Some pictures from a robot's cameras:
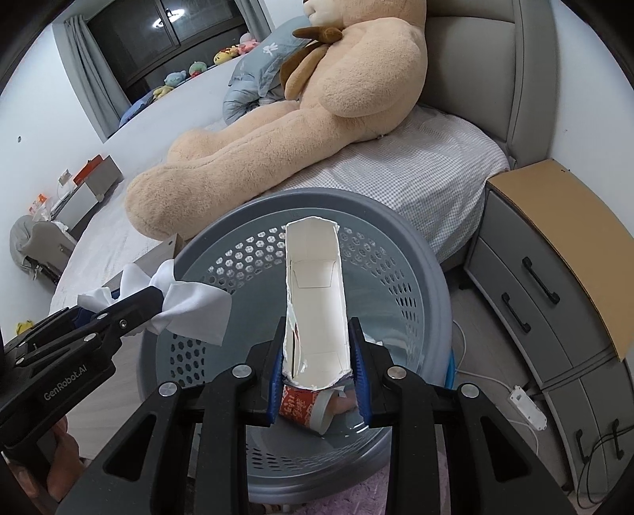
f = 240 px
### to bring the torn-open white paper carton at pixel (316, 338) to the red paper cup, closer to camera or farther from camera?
farther

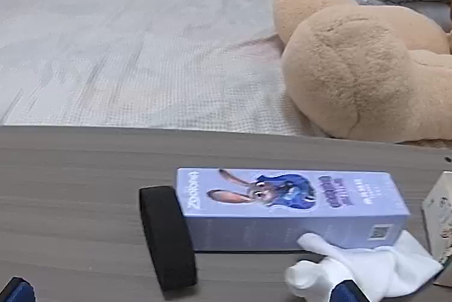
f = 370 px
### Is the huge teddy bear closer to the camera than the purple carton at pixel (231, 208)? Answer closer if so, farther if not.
farther

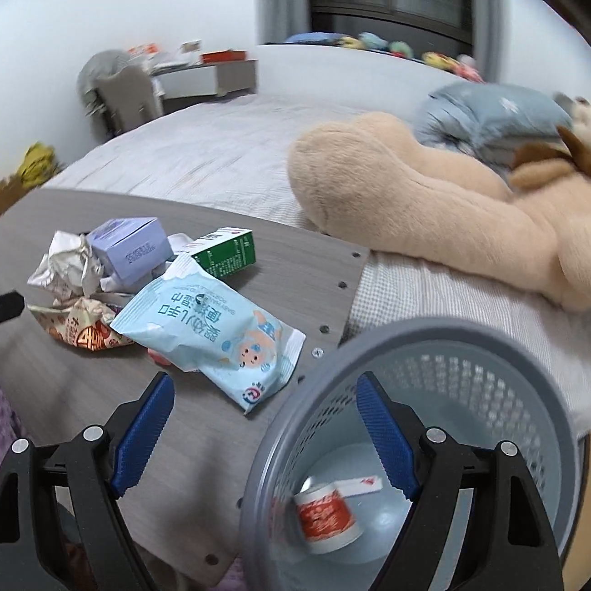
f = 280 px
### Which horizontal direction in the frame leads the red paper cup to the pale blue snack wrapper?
left

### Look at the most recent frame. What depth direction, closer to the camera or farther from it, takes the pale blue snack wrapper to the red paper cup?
farther

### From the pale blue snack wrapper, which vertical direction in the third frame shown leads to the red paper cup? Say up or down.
down

